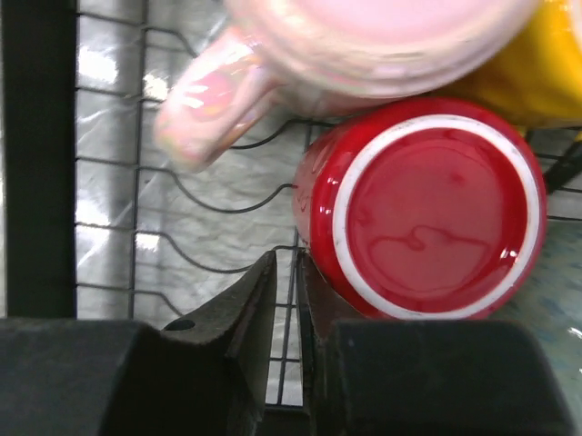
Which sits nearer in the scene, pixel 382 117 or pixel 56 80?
pixel 382 117

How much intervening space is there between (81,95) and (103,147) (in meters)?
0.031

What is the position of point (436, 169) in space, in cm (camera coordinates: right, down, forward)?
(4.3, -1.5, 11.1)

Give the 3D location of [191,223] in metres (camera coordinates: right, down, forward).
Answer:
(-0.066, 0.005, 0.221)

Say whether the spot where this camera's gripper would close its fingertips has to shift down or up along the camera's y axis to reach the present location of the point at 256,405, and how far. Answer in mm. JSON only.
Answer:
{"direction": "down", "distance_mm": 33}

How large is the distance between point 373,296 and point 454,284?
0.093 feet

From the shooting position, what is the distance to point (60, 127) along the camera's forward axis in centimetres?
17.4

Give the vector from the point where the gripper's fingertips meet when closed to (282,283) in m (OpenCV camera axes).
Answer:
(-0.005, 0.025, 0.082)

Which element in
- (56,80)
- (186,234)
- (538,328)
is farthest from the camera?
(186,234)

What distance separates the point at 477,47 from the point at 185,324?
8.9cm

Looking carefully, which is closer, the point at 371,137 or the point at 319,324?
the point at 319,324

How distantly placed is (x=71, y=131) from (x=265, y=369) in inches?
6.28

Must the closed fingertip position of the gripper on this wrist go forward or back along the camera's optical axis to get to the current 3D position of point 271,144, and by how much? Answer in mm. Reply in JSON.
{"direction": "forward", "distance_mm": 66}

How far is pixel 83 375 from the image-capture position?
31mm

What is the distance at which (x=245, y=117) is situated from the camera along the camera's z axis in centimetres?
10.9

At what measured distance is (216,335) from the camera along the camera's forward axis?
0.063 m

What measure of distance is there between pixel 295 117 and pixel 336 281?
126 mm

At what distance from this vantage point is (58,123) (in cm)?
17.1

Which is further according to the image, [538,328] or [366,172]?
[538,328]

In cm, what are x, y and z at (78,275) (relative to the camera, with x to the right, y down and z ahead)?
(-13.7, 3.7, 22.1)

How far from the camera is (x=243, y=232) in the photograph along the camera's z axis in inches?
8.82

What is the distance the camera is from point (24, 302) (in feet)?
0.529

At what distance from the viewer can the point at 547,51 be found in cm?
11.0

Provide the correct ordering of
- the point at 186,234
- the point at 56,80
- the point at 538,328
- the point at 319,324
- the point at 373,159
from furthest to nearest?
the point at 186,234, the point at 56,80, the point at 538,328, the point at 373,159, the point at 319,324

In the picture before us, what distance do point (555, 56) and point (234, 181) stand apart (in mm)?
163

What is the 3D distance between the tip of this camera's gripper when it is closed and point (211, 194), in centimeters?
9.0

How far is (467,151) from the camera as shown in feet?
0.361
